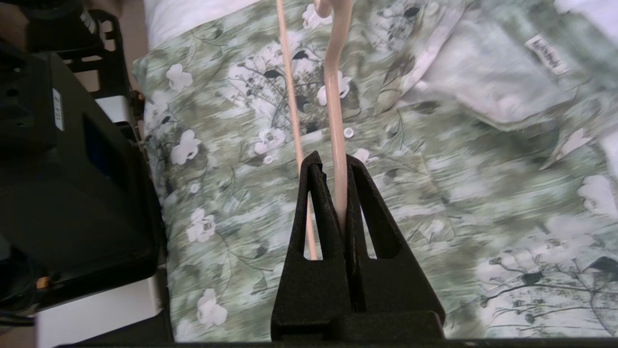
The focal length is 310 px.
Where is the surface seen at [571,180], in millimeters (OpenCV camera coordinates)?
(253, 6, 295)

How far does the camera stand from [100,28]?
0.56 m

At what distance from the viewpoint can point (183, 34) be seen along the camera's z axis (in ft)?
1.54

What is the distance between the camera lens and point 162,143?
43.1 centimetres

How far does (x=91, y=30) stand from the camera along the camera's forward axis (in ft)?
1.77

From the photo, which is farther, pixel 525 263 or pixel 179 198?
pixel 179 198

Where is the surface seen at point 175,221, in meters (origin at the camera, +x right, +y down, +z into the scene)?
(-0.173, 0.061, 0.397)

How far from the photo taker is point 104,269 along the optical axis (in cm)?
42.3

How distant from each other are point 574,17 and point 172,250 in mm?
529

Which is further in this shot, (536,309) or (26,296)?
(26,296)

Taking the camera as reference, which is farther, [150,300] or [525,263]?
[150,300]

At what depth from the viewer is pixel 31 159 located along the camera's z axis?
24.6cm

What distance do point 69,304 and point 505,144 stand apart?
1.843ft

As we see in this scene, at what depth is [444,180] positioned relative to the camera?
0.33 meters

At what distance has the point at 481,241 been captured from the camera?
0.30m

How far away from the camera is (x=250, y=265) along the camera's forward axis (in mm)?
345

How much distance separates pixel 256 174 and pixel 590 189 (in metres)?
0.34

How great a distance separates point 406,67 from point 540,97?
0.480 feet

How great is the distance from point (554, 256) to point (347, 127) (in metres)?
0.23

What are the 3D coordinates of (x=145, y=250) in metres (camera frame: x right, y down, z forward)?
(-0.231, 0.108, 0.434)

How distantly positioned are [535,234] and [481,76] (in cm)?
18.1
